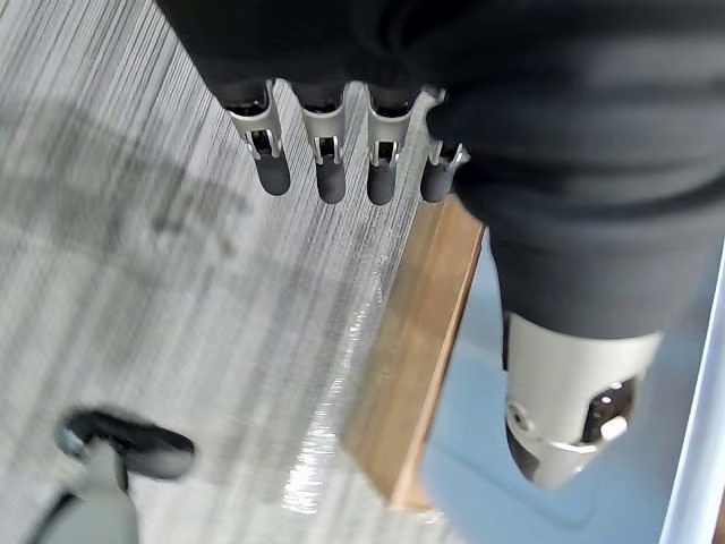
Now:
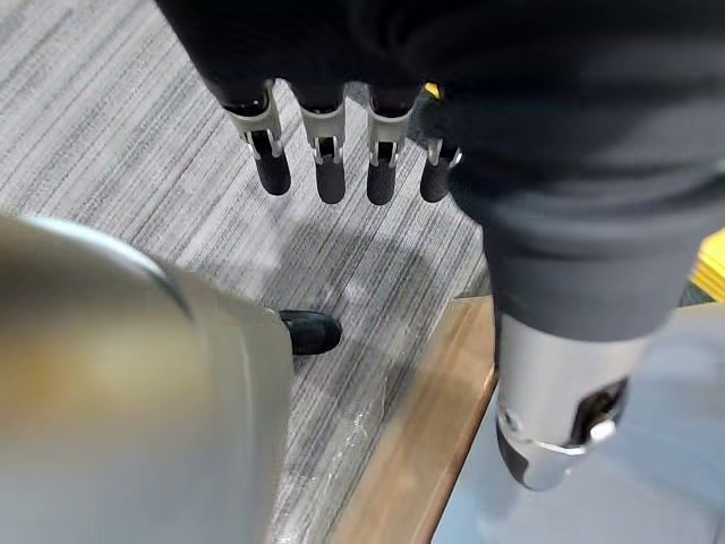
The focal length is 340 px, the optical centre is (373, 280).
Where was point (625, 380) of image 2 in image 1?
on the gripper
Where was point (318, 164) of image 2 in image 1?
on the gripper
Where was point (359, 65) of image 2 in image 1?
on the gripper
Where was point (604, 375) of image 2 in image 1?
on the gripper
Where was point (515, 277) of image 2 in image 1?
on the gripper
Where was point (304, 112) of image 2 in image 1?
on the gripper
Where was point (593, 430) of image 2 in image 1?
on the gripper
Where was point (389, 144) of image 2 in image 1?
on the gripper
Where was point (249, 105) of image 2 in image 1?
on the gripper
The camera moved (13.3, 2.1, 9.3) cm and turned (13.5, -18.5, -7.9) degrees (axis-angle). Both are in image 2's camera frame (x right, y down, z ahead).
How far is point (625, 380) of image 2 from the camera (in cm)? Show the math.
Match in image 1: it moves with the camera, so can't triangulate
Estimated depth: about 6.3 cm
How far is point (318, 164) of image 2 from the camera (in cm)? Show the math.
Match in image 1: it moves with the camera, so can't triangulate
Estimated depth: about 17.2 cm
